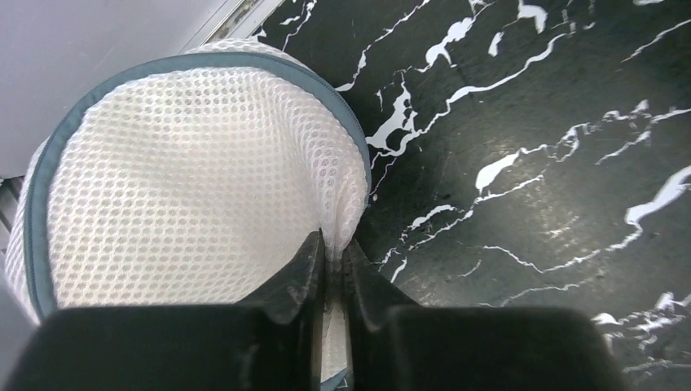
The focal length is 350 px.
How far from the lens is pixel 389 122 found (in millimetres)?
196

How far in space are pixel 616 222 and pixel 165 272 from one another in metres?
0.215

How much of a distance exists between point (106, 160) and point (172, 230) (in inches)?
1.54

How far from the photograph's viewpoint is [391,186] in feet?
0.660

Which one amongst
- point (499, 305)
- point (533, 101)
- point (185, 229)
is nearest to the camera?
point (185, 229)

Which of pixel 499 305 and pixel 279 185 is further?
pixel 499 305

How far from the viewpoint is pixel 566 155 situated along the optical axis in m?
0.175

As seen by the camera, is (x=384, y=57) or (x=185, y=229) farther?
(x=384, y=57)

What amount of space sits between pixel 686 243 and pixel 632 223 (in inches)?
0.95

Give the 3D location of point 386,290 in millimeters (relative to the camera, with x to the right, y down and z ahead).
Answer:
(12, 22, 87)

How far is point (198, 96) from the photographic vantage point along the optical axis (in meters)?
0.153

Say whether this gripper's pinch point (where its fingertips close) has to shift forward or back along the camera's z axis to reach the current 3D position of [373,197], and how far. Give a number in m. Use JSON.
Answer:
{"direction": "forward", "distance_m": 0.056}

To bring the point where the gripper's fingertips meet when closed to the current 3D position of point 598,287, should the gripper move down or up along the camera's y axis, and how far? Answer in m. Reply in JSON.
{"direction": "down", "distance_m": 0.027}

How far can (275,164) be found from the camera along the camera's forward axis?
0.157 metres

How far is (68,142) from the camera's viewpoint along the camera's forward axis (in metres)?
0.141

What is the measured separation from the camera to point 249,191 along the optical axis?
15.9 cm

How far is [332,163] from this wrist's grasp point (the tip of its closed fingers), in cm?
3.4

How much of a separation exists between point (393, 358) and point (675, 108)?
0.672 feet

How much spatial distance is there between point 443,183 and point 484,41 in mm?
75

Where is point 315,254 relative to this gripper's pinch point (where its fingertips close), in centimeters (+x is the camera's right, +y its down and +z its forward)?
(-0.6, 0.0, -3.3)

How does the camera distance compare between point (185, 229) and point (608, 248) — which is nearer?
point (185, 229)

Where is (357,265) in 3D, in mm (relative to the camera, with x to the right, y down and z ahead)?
(5, 20, 105)

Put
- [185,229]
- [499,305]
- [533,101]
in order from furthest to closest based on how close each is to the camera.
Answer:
1. [499,305]
2. [533,101]
3. [185,229]

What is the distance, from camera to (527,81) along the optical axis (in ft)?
0.573

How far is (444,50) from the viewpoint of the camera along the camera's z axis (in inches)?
7.19

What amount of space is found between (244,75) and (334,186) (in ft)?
0.208

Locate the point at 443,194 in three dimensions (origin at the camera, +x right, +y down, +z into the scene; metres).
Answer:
(0.058, -0.003, 0.194)
